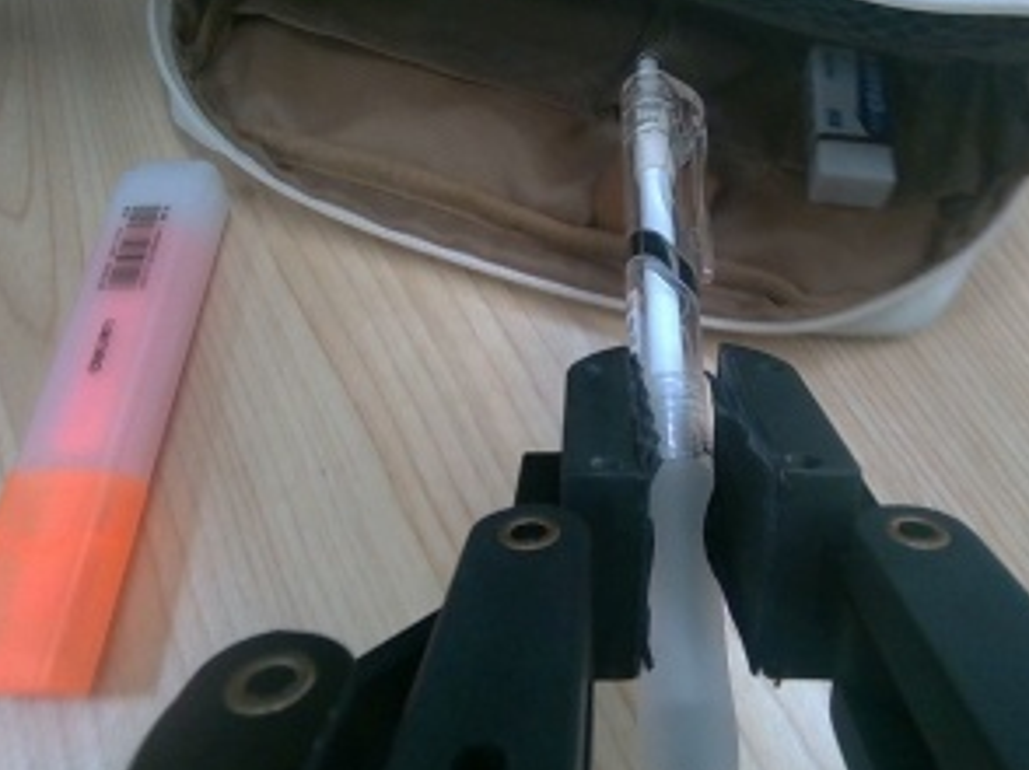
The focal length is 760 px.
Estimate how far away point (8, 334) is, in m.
0.175
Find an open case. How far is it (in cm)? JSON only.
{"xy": [568, 141], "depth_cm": 18.1}
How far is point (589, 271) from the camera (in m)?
0.169
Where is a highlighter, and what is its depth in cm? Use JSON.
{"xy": [85, 421], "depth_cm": 14.8}
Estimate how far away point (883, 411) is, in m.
0.163
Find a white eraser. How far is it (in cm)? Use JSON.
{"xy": [852, 145], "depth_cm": 16.7}
